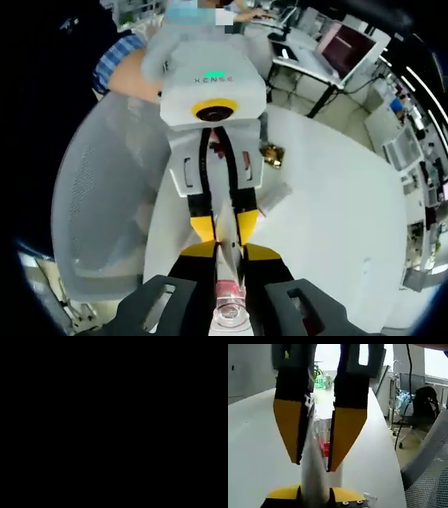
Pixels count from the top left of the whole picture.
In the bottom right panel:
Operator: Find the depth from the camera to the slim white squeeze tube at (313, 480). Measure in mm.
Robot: 89 millimeters.
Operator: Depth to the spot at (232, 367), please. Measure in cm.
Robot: 249.0 centimeters.
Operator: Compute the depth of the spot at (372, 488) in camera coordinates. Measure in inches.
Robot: 9.5 inches.
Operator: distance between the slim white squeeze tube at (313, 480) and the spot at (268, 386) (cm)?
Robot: 308.0 centimeters.
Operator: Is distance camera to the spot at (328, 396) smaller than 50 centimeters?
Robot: Nope.
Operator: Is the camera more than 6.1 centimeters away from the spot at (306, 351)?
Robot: Yep.
